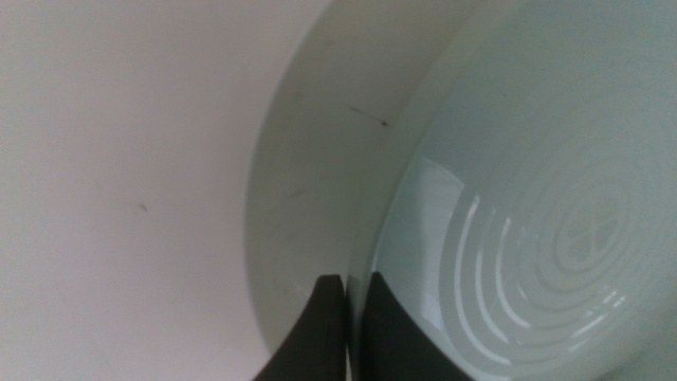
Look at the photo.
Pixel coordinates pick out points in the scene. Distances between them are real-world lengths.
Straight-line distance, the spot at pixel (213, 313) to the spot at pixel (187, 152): 50 millimetres.
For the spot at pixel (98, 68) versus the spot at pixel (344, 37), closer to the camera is the spot at pixel (98, 68).
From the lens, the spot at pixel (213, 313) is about 146 millimetres away.
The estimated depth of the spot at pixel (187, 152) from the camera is 131 millimetres.
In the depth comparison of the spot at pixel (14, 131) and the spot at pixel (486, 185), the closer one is the spot at pixel (14, 131).
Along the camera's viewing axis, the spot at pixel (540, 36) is 153 millimetres out.
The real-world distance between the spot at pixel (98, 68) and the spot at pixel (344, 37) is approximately 79 millimetres.
